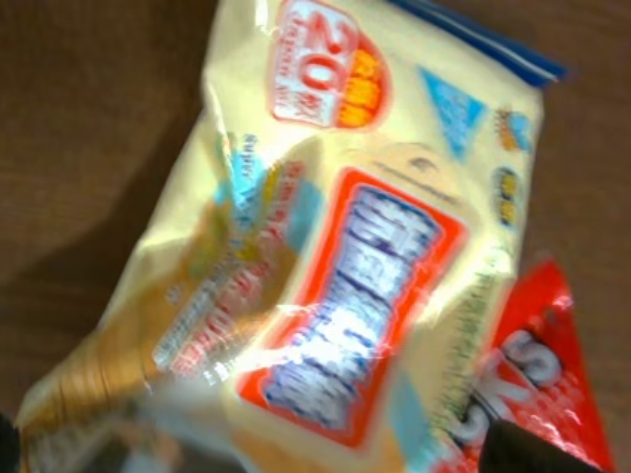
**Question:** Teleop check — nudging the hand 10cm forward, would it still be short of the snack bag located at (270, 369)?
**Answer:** no

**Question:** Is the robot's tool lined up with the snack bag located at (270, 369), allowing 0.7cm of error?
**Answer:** no

